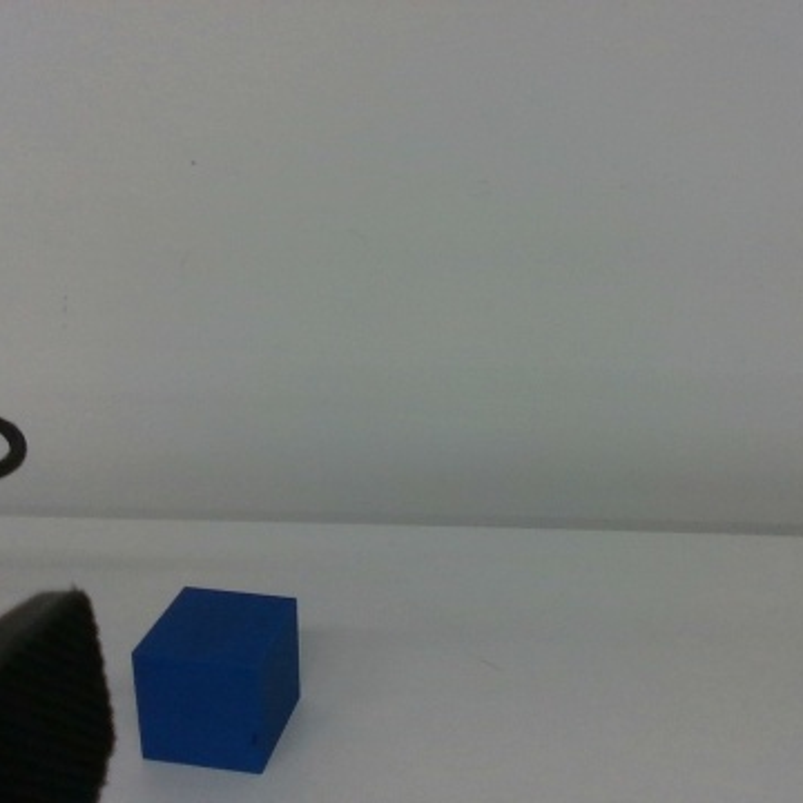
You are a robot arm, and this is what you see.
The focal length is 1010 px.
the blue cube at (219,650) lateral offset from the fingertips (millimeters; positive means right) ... -102
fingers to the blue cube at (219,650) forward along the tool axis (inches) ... 9.7
